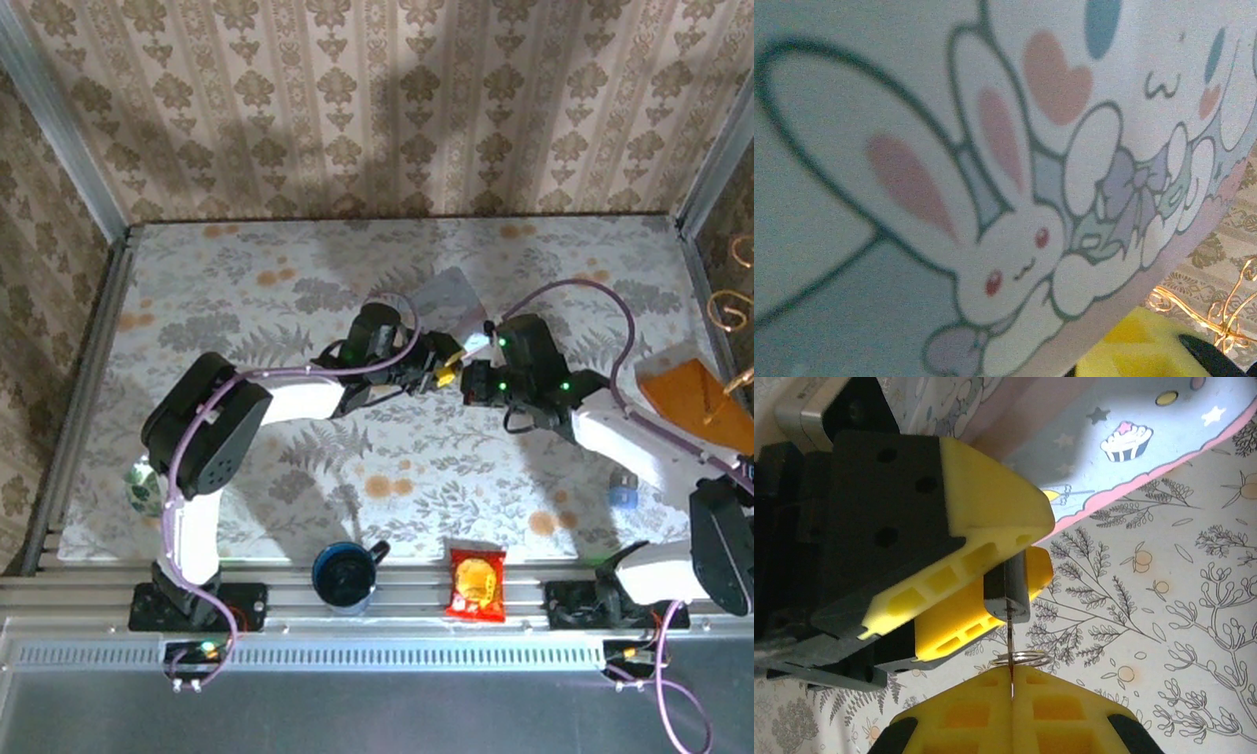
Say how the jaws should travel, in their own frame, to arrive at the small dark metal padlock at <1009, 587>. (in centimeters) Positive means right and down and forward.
[-0.1, -2.5, +1.3]
